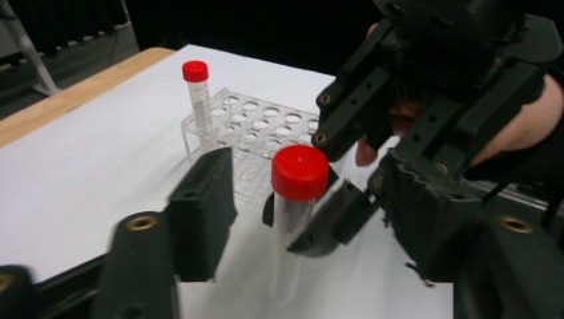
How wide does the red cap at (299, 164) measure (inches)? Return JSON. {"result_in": 0.8}
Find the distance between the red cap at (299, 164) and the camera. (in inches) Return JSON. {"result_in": 4.2}
